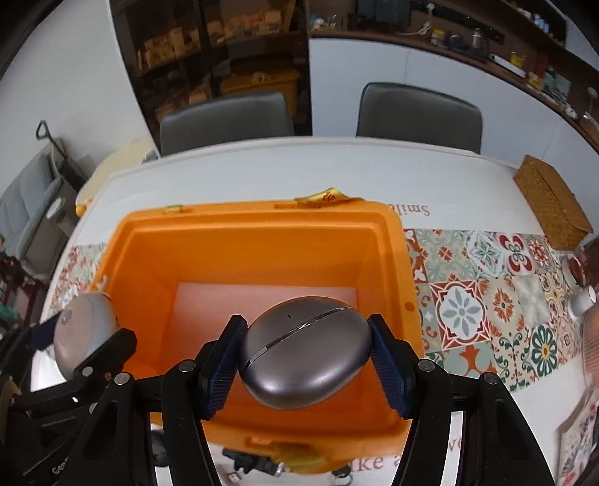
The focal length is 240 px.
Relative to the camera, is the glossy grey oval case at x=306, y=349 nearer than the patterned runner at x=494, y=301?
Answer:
Yes.
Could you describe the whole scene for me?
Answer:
A black gripper holds a shiny grey oval object over an orange plastic bin on a white table, with another black gripper and a rounded pale object at the left. A colourful tile-patterned strip runs across the table, and a woven box sits near its right edge. Behind the table are two dark chairs, a glass-fronted cabinet and a cluttered counter.
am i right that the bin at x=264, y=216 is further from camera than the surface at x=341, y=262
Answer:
No.
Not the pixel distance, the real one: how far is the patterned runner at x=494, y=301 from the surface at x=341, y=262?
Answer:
I get 271 millimeters.
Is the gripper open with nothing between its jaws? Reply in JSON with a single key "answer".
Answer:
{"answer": "no"}
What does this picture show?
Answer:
A robotic gripper is holding a smooth grey oval object above an orange tub on a table with a patterned strip across it.
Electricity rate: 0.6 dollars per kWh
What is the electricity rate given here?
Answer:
0.6 dollars per kWh
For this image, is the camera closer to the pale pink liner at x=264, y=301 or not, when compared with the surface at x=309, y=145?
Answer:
Yes.
